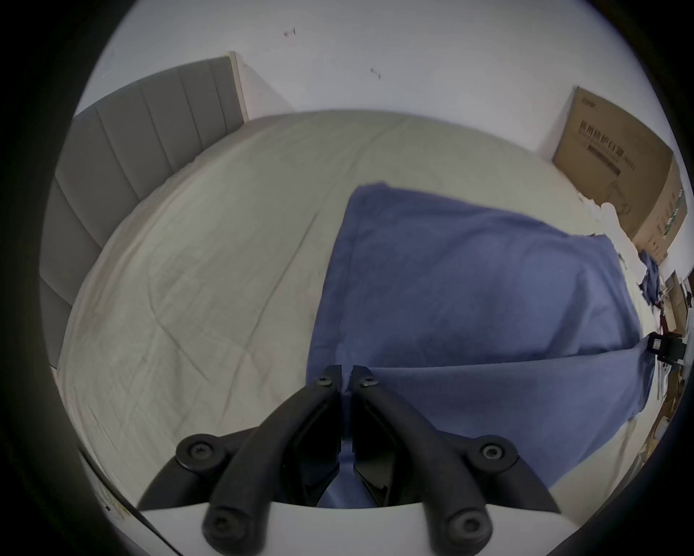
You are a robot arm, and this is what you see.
What's the depth of point (305, 176) in this frame? Answer in a sentence.
Answer: From the lens, point (305, 176) is about 29 cm away.
Of point (414, 179) and point (308, 402), which lies nearer to the camera? Answer in a sentence.
Answer: Of point (414, 179) and point (308, 402), the shallower in depth is point (308, 402).
i need the depth for point (185, 232)
Answer in a sentence.
Answer: Along the camera's viewing axis, point (185, 232) is 23 cm out.
